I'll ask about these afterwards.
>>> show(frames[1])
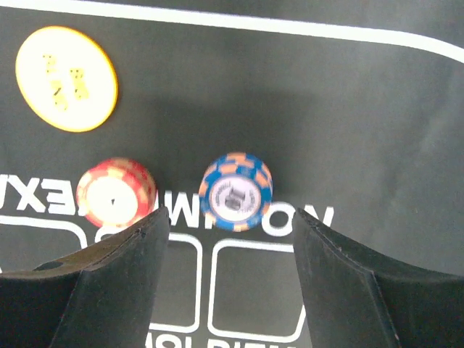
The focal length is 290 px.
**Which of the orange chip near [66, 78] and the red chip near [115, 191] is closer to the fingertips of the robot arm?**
the red chip

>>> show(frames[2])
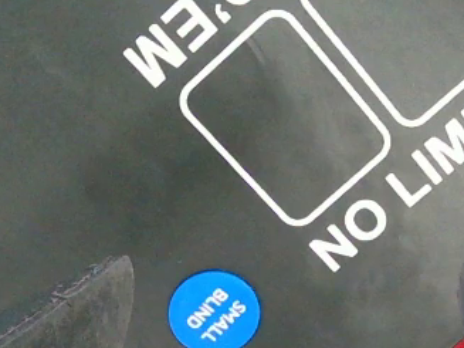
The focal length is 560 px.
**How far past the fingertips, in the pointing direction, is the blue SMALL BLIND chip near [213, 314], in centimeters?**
6.6 cm

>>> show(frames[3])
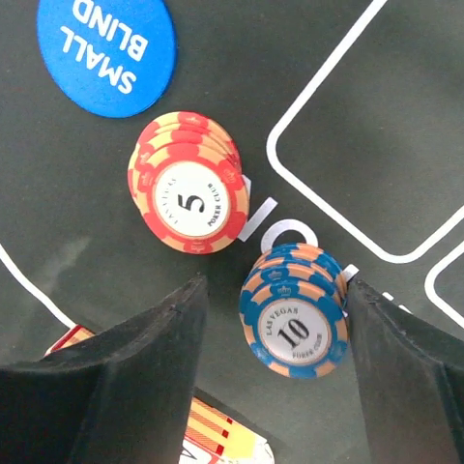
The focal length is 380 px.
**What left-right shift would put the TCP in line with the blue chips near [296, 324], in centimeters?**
0.7 cm right

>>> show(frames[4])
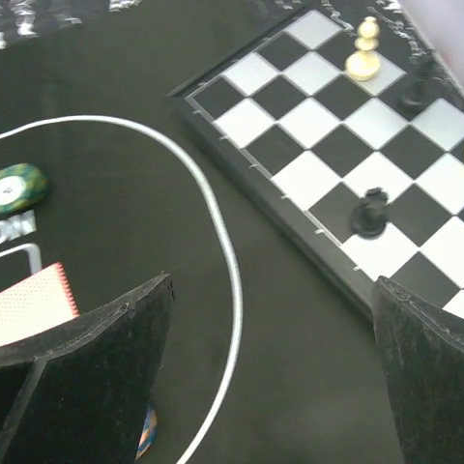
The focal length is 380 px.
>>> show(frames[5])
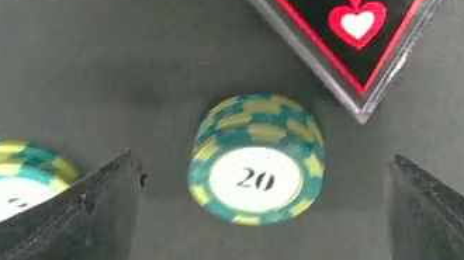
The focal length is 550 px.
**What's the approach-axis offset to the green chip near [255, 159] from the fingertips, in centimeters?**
0.8 cm

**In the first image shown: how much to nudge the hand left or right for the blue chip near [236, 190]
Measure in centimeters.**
0.4 cm right

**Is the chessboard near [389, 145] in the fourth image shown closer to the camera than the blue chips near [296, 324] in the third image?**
nope

